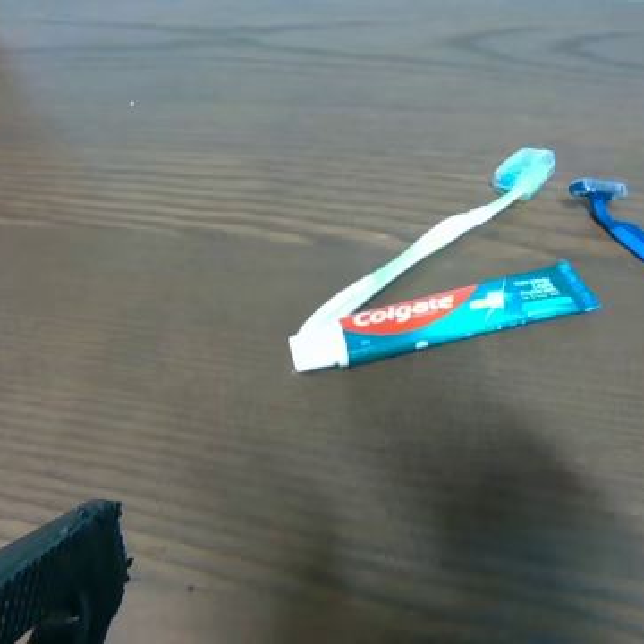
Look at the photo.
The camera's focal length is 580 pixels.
Which way should I jog the tool to line it up with the toothpaste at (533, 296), left or right?
Answer:
Right
The blue disposable razor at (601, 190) right of the gripper?
Answer:
Yes
gripper pushed 20 inches where it points... still short of the blue disposable razor?
Answer:
No
How deep is the toothpaste relative to the fingertips, in the gripper's pointing direction? A rough figure will do.
Answer:
7 inches
